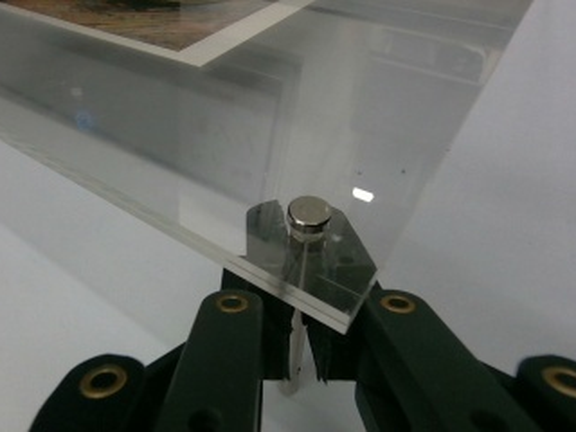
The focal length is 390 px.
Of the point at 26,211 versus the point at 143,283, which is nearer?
the point at 143,283

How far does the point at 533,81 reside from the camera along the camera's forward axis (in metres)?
0.176

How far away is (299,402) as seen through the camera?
11.1 cm

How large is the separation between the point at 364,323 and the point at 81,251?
0.388 feet

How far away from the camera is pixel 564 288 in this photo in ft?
0.408

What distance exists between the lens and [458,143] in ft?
0.525

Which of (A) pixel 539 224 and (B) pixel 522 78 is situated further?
(B) pixel 522 78

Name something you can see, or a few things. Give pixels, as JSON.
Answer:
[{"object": "leg", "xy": [294, 351]}, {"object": "similar cap", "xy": [308, 216]}]

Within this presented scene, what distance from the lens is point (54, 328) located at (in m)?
0.128

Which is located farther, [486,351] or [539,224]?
[539,224]

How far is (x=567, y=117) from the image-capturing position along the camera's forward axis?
16.2 centimetres

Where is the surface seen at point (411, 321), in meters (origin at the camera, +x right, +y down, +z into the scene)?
(0.020, 0.018, 0.067)

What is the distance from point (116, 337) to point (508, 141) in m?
0.161

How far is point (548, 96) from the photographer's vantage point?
0.557 ft

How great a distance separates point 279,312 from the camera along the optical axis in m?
0.078

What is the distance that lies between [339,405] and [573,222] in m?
0.099

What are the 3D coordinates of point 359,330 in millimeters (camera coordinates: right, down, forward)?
(13, 21, 74)
